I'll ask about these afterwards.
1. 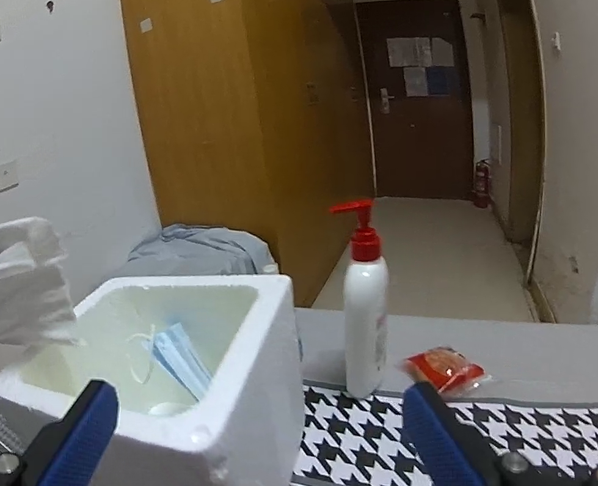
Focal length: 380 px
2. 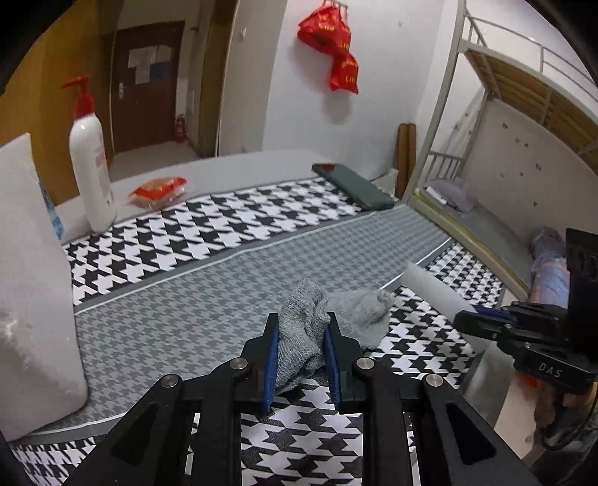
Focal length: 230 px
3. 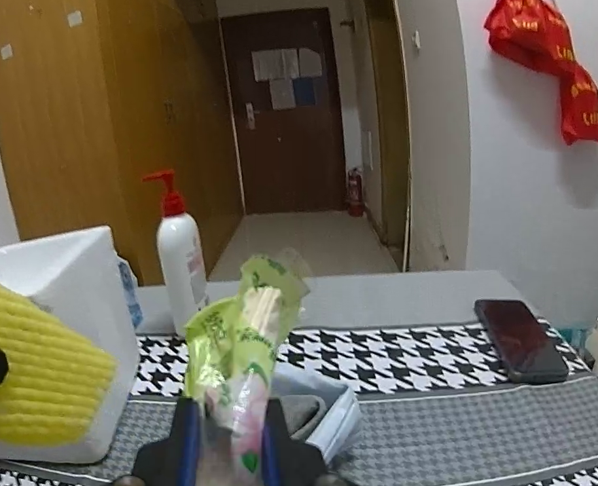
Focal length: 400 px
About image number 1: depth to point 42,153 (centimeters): 106
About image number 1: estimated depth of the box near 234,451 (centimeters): 16
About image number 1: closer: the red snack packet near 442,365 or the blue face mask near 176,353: blue face mask
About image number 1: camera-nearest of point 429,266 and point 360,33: point 429,266
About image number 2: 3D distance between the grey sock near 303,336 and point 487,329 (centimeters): 14
